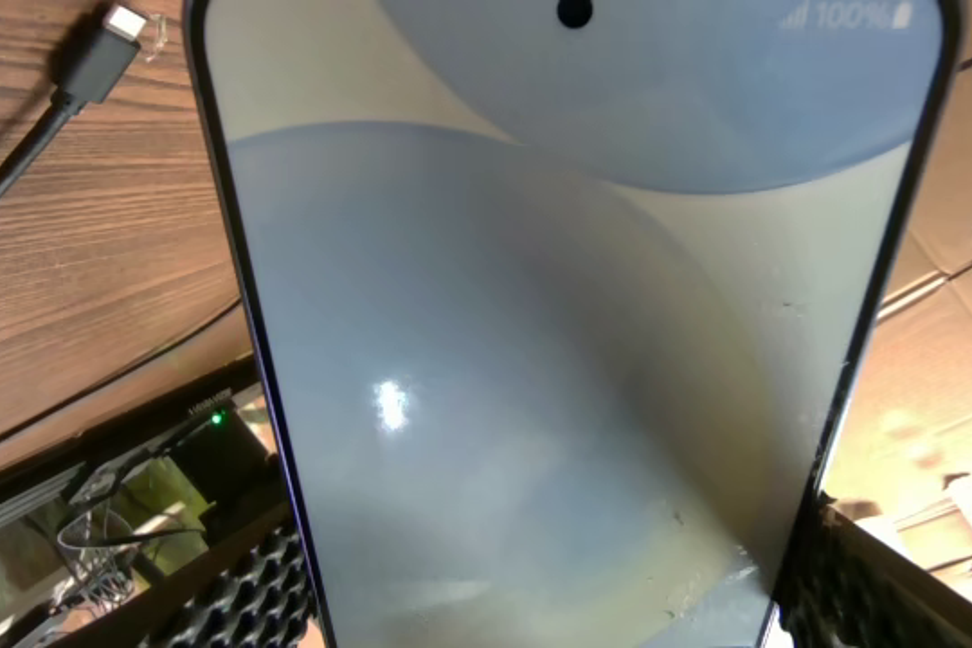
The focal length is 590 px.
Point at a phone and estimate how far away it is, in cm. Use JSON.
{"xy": [566, 195], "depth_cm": 6.4}
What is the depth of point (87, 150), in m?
0.181
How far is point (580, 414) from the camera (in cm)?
7.7
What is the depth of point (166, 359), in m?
0.395
